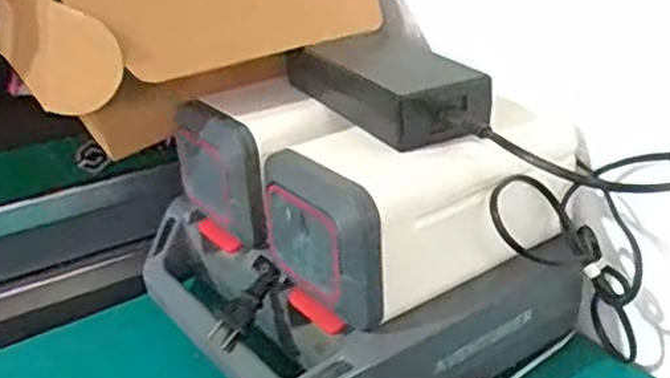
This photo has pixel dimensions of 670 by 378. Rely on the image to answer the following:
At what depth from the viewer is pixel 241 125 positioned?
522mm

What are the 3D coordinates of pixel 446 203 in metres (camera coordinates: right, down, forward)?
(0.068, 0.009, 0.443)

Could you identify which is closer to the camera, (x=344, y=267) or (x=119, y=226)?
(x=344, y=267)

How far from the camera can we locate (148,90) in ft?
1.776

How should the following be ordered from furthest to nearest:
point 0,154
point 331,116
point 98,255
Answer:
point 98,255
point 0,154
point 331,116

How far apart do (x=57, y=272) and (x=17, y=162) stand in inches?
4.48

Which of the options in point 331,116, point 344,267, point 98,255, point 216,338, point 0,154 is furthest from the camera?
point 98,255

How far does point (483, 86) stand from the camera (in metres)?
0.467

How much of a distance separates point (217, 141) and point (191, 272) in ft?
0.446

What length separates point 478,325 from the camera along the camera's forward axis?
470mm

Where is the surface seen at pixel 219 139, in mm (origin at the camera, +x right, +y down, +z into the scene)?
(-81, -34, 528)

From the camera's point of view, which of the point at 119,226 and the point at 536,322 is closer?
the point at 536,322

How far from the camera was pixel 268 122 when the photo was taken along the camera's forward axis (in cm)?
53.4

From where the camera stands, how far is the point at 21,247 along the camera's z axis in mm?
656

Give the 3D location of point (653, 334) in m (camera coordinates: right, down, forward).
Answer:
(0.224, 0.102, 0.503)

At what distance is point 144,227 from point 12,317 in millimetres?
140

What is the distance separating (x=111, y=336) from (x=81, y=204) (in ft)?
0.439

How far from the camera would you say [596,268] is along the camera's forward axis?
0.472 m

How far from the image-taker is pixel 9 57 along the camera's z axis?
644 mm

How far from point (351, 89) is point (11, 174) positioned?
0.293 metres

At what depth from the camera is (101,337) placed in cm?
60.8

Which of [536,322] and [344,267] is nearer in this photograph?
[344,267]

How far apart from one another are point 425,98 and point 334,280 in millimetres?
124
